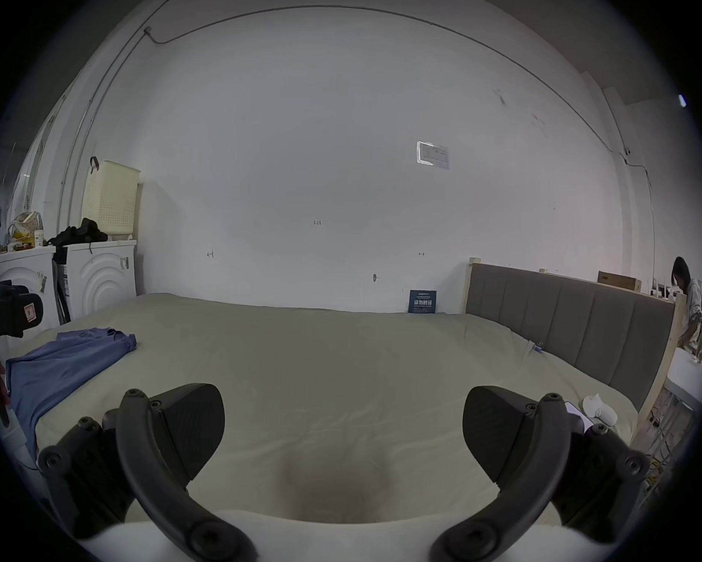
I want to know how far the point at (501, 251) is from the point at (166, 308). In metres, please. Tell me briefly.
Around 2.056 m, point to point.
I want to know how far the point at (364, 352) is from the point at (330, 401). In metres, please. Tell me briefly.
Around 0.265 m, point to point.
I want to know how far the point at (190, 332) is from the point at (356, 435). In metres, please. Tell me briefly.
Around 0.674 m, point to point.
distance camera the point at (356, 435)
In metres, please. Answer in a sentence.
The camera is 0.324 m from the point at (356, 435).
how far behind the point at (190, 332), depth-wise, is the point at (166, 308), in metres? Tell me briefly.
Roughly 0.192 m farther from the camera.
